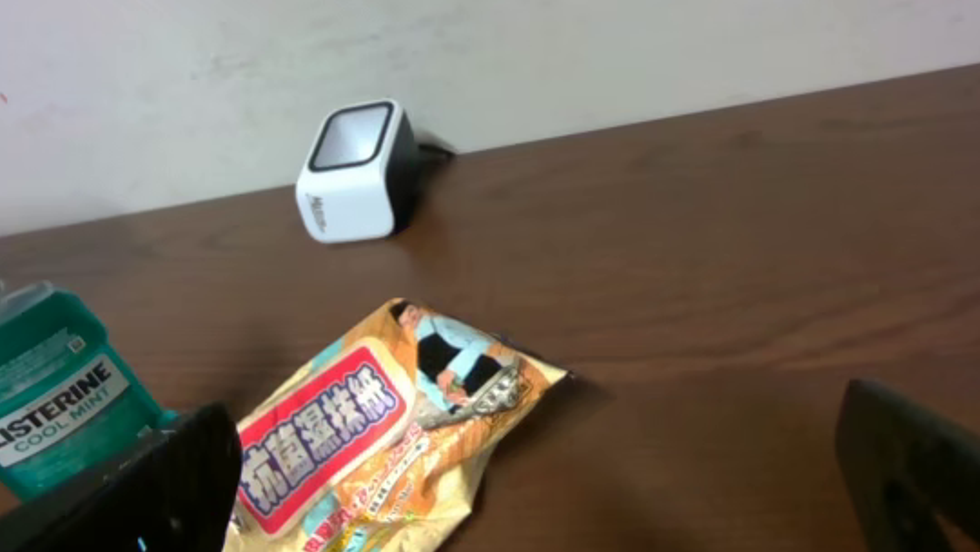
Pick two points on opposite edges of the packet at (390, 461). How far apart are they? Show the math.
True size ~ 9.9 cm
Endpoints: (281, 387), (467, 514)
Size in the image = sqrt((467 - 281)**2 + (514 - 387)**2) = 225 px
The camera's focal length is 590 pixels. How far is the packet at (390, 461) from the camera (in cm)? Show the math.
Distance = focal length * true size / size in the image = 590 * 9.9 / 225 = 26.0 cm
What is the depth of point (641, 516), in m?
0.247
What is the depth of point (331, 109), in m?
0.625
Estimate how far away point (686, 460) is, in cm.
26.3
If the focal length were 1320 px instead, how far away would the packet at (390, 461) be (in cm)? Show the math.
Distance = focal length * true size / size in the image = 1320 * 9.9 / 225 = 58.1 cm
